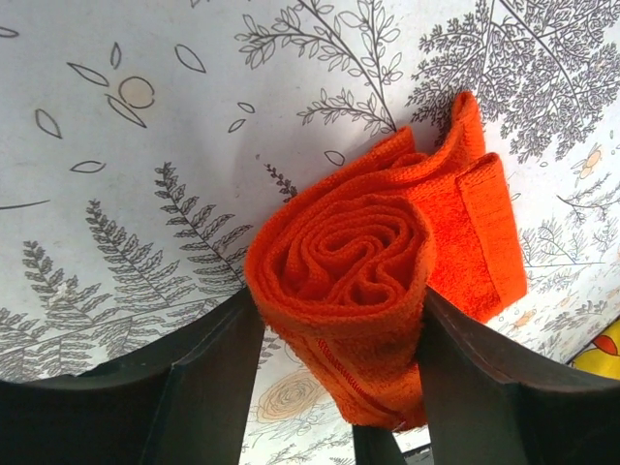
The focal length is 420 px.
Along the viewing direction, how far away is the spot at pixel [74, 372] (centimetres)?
13.7 centimeters, roughly.

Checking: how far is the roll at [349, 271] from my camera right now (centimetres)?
It's 11.7 centimeters away.

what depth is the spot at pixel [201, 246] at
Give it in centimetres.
Looks like 12.9 centimeters.

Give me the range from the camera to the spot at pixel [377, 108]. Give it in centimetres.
12.7 centimeters.

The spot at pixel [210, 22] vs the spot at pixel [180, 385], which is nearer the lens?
The spot at pixel [180, 385] is nearer.

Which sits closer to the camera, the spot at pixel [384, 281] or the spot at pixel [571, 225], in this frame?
The spot at pixel [384, 281] sits closer.

